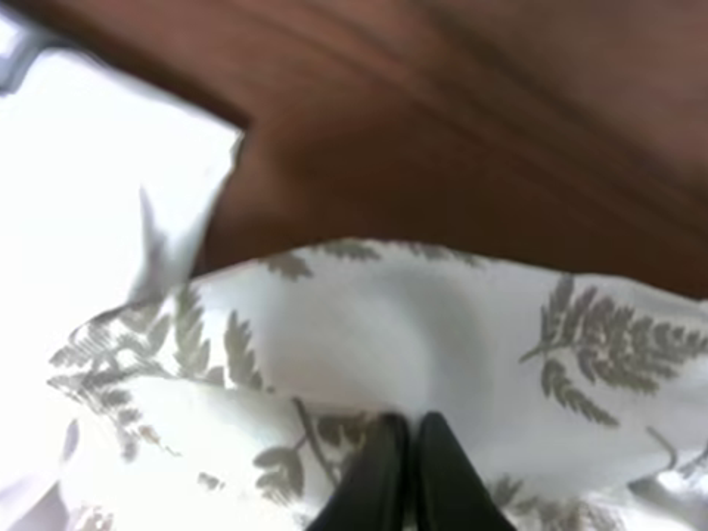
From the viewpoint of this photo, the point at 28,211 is 20.5 cm away.
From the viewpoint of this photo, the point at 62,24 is 22.3 cm away.
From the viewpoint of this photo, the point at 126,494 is 22.0 cm away.
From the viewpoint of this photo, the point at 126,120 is 20.1 cm away.
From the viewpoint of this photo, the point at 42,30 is 21.2 cm away.
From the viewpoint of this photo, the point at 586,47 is 19.7 cm away.
